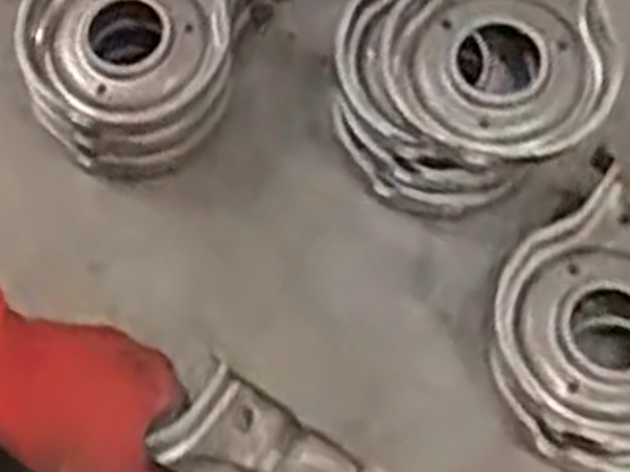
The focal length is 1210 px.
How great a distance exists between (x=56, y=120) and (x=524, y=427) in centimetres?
26.2

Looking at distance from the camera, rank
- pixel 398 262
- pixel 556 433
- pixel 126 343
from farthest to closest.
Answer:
pixel 398 262 → pixel 556 433 → pixel 126 343

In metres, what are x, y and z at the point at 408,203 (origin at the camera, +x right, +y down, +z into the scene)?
(0.045, -0.016, 0.613)

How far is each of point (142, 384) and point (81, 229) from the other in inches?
5.84

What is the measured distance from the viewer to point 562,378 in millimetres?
560

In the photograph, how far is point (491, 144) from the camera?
574mm

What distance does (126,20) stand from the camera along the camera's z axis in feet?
1.952

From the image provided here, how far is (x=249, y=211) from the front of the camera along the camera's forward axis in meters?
0.619

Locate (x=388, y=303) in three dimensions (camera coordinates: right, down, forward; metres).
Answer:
(0.035, 0.033, 0.600)

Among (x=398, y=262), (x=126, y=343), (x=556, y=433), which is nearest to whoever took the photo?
(x=126, y=343)

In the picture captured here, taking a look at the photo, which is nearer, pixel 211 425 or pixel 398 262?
pixel 211 425

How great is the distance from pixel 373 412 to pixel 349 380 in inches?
0.74

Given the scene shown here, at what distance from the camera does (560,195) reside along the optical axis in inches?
24.23

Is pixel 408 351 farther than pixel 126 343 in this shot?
Yes

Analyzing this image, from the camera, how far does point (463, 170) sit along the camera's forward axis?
582mm

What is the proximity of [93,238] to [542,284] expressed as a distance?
218mm

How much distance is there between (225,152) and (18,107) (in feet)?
0.373

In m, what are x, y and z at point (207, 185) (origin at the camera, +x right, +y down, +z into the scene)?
(-0.055, -0.026, 0.619)

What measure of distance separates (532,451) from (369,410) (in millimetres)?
72

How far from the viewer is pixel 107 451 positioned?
1.538 ft

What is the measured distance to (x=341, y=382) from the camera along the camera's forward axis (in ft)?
1.891

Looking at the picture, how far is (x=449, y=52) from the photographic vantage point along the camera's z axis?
588 millimetres

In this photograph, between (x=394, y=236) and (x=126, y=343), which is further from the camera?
(x=394, y=236)
